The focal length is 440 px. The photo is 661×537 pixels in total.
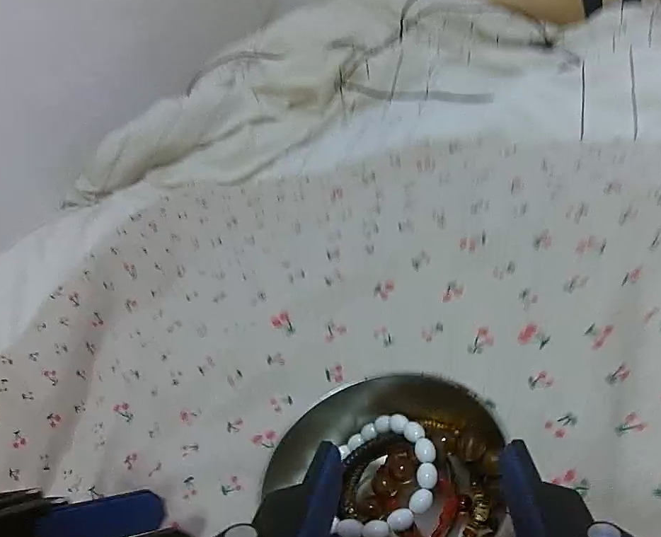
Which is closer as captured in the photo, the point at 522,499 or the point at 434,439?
the point at 522,499

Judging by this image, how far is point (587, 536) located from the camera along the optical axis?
0.194 feet

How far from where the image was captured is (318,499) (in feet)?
0.297

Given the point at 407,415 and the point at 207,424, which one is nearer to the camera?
the point at 407,415

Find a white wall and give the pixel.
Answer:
(31, 49)

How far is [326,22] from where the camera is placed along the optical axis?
2.447 feet

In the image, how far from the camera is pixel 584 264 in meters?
0.224

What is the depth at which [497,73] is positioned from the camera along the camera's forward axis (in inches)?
21.35

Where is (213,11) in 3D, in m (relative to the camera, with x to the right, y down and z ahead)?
(-0.290, -0.582, 0.837)

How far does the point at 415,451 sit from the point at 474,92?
49.0 cm

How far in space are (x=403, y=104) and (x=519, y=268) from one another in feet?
1.334

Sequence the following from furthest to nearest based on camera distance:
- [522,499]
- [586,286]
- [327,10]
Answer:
1. [327,10]
2. [586,286]
3. [522,499]

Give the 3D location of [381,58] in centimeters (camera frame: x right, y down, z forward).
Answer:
(6.7, -35.0, 65.9)

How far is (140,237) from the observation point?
50.0cm

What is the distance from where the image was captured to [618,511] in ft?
0.373

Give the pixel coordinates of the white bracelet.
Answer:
[426,475]

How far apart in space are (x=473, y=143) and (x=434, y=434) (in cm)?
32.9

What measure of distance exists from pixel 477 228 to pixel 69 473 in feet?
1.275

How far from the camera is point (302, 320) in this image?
28.7cm
